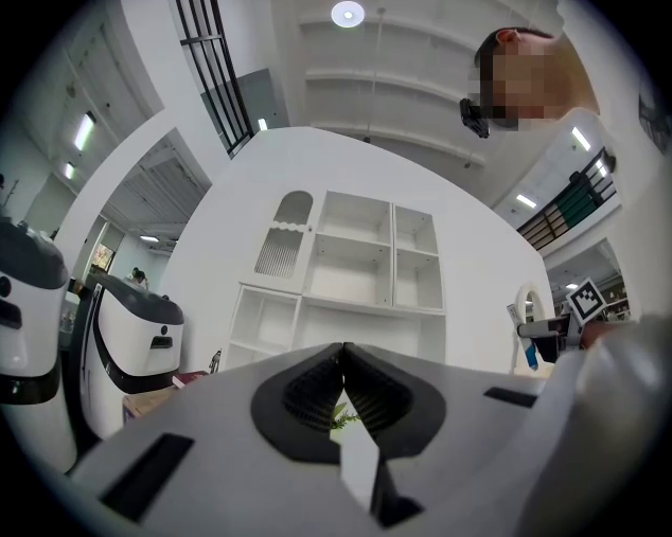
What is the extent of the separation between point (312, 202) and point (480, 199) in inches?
258.89

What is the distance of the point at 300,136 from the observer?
1726 millimetres

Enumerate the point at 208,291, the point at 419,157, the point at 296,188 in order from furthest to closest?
the point at 419,157, the point at 208,291, the point at 296,188

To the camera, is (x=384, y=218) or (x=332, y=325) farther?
(x=384, y=218)

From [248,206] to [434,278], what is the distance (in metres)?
1.499

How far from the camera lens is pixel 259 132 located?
1.882 m

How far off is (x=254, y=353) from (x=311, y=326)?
1.234 feet

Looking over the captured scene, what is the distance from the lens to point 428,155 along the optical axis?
380.8 cm

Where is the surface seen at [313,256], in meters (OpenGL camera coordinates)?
(-0.117, 0.060, -0.813)

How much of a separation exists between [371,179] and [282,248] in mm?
1109

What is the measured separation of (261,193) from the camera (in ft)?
4.238

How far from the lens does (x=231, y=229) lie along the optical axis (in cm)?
115.4

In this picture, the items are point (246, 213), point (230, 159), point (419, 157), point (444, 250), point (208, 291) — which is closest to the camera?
point (208, 291)

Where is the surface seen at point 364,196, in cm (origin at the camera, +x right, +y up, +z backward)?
(16.6, 43.1, -89.5)

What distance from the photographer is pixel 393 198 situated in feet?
4.078

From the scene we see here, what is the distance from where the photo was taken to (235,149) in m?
1.779

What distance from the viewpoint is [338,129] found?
3.779 metres

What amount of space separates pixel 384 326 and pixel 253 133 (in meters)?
3.138

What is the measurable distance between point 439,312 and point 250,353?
1024 millimetres

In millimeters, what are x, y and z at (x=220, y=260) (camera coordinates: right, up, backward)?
(-858, 61, -1050)

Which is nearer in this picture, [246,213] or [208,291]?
[208,291]

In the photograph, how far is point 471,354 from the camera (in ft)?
2.570

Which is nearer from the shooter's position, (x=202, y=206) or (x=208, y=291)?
(x=208, y=291)
